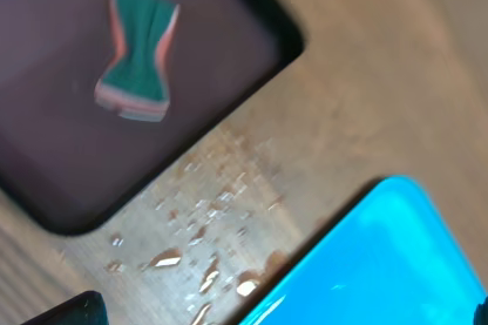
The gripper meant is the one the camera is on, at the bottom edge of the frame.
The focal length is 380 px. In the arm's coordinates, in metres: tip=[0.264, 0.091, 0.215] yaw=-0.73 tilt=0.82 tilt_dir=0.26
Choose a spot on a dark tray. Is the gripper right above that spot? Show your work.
Dark tray: pixel (15, 48)
Spot straight below the gripper: (139, 273)
Gap right in the image ≈ -0.098 m
Gap up in the image ≈ 0.157 m
Image right, in the arm's axes = (cos(yaw), sin(yaw)) = (cos(-0.73), sin(-0.73)) = (0.745, -0.667)
Image up, in the arm's axes = (-sin(yaw), cos(yaw)) = (0.667, 0.745)
Move = gap right × image right + gap up × image up = -0.098 × (0.745, -0.667) + 0.157 × (0.667, 0.745) = (0.032, 0.182) m
Target = tip + move = (0.264, 0.091) + (0.032, 0.182) = (0.296, 0.273) m
Length of the move = √(0.032² + 0.182²) = 0.185 m
Lined up (within 0.02 m)? 0.185 ≥ 0.02, so no
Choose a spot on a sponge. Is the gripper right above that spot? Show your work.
Sponge: pixel (133, 94)
Spot straight below the gripper: (139, 273)
Gap right in the image ≈ -0.019 m
Gap up in the image ≈ 0.129 m
Image right, in the arm's axes = (cos(yaw), sin(yaw)) = (cos(-0.73), sin(-0.73)) = (0.745, -0.667)
Image up, in the arm's axes = (-sin(yaw), cos(yaw)) = (0.667, 0.745)
Move = gap right × image right + gap up × image up = -0.019 × (0.745, -0.667) + 0.129 × (0.667, 0.745) = (0.072, 0.109) m
Target = tip + move = (0.264, 0.091) + (0.072, 0.109) = (0.336, 0.200) m
Length of the move = √(0.072² + 0.109²) = 0.131 m
Lined up (within 0.02 m)? 0.131 ≥ 0.02, so no
